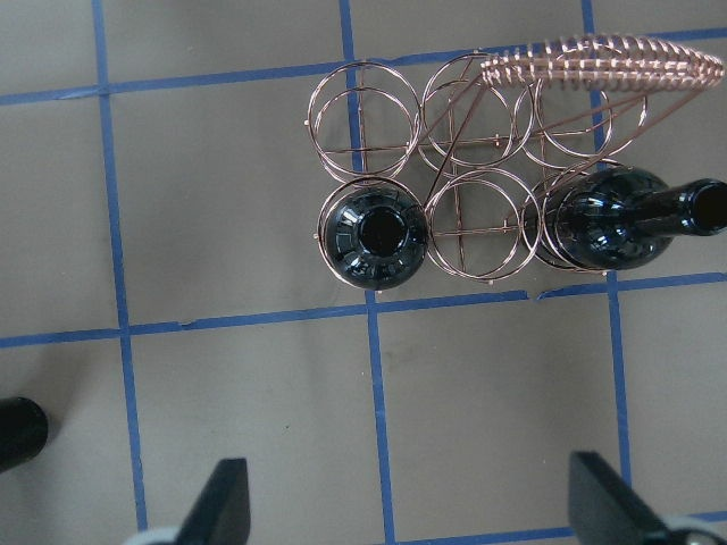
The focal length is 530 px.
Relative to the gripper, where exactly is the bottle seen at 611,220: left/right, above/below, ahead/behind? 14.8 cm to the right, 7.5 cm up and 19.0 cm forward
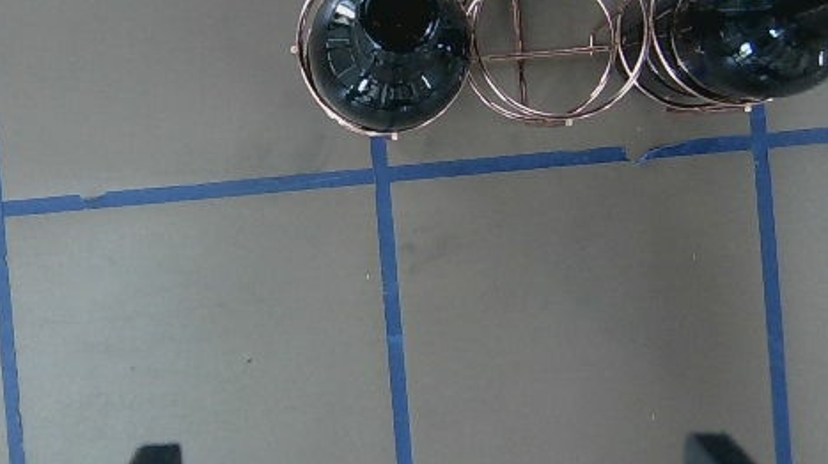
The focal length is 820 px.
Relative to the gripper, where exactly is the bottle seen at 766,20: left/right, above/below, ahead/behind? 15.2 cm to the right, 9.7 cm up and 18.7 cm forward
